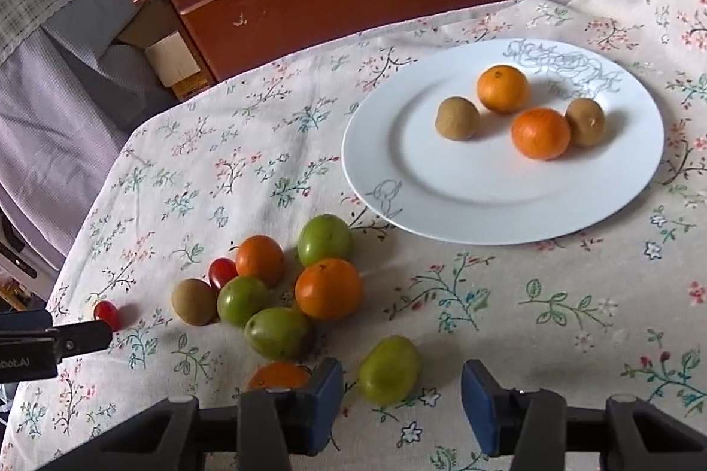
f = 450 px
Prompt: If the dull brown kiwi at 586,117 were moved to the other side of the green fruit at 390,371, which way would it travel in the picture, left or right?
Response: Left

Prompt: Suppose the green fruit at 390,371 and the dull brown kiwi swapped spots. In the image, which side of the dull brown kiwi would the green fruit at 390,371 then be on: right or left?
Response: Right

Prompt: A vertical line starts at the photo's centre and slides sideways. To cross the white plate at 476,193 before reaching a side edge, which way should it slide, left or right?
Response: Right

Prompt: If you scatter-plot the objects' pixel coordinates on matplotlib's default y-up axes without inverting them, which of the green fruit at 390,371 or the dull brown kiwi is plotted higher?
Response: The green fruit

